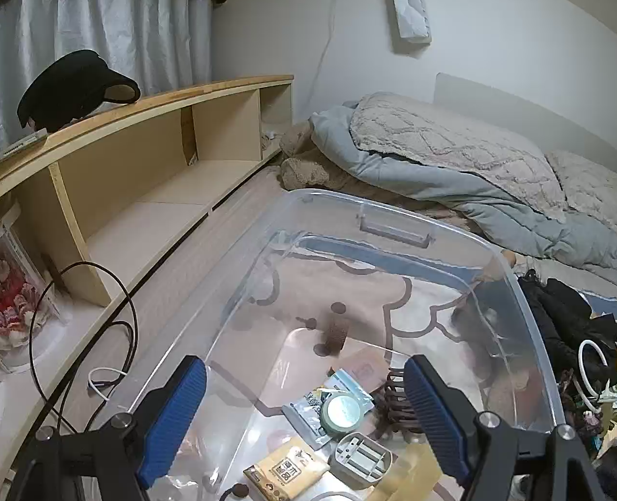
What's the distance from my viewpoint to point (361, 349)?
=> Roughly 40.0 centimetres from the viewpoint.
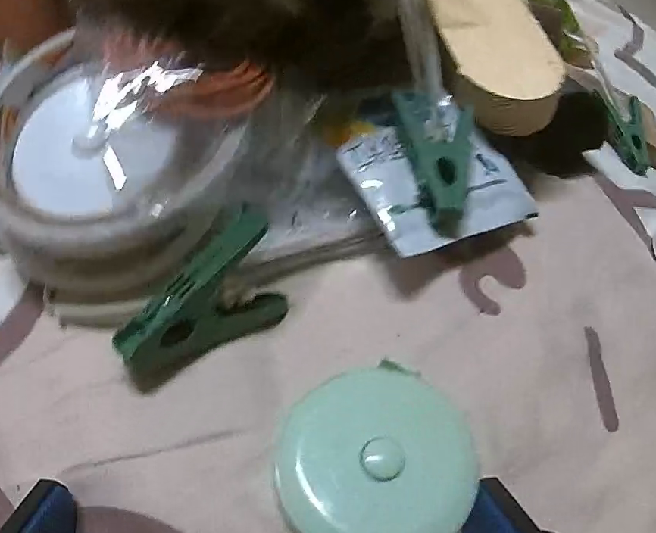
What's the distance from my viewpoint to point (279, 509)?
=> Roughly 9.7 centimetres from the viewpoint.
